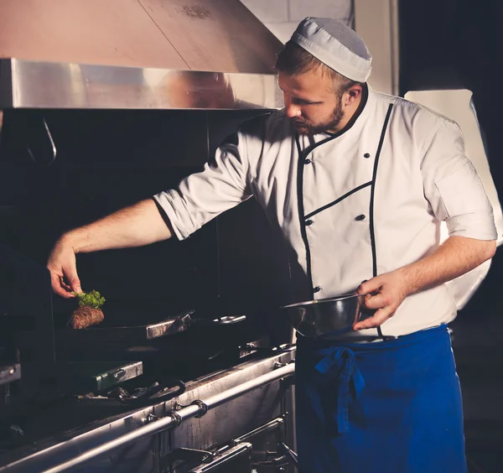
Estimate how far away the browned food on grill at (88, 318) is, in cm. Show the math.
Edges: (70, 317), (104, 317)
Actual size: about 8.2 cm
Apparent size = 104 - 70 = 34 px
Focal length: about 1230 px
Distance = focal length * actual size / apparent size = 1230 * 8.2 / 34 = 296.6 cm
